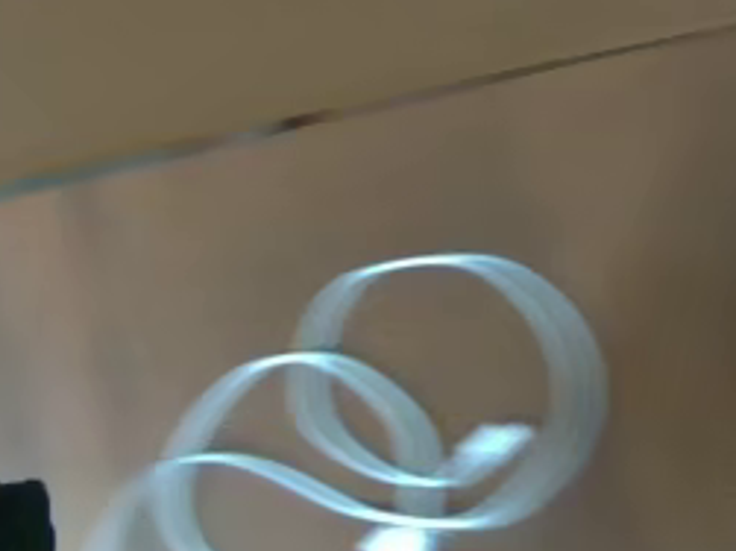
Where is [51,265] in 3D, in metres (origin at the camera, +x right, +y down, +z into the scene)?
(-0.129, -0.005, 0.404)

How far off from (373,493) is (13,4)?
0.220m

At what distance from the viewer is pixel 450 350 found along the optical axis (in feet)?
1.312

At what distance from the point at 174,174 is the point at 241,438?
11.7cm

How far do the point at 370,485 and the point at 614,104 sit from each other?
0.673 ft

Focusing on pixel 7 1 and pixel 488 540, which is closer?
pixel 7 1

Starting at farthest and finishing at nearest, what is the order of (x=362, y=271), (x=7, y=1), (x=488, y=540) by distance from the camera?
(x=362, y=271)
(x=488, y=540)
(x=7, y=1)

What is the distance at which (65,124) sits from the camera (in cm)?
38.1

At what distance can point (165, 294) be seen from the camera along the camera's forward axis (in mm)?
402

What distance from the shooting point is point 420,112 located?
0.431 meters

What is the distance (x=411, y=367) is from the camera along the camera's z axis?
0.397m

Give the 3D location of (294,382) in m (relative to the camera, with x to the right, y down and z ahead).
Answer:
(-0.029, 0.042, 0.393)

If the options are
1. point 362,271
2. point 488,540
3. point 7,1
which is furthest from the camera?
point 362,271

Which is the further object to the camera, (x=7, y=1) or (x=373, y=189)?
(x=373, y=189)

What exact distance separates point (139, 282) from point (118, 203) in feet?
0.120

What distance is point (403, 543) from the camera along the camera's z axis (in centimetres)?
37.7

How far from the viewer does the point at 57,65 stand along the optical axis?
13.37 inches

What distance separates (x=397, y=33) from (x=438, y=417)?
0.156m

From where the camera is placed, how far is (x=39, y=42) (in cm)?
32.4

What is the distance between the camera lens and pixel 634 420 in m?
0.394

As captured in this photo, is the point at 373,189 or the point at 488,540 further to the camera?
the point at 373,189

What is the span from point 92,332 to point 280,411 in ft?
0.270

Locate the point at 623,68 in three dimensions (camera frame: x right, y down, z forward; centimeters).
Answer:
(12.3, -9.9, 44.3)
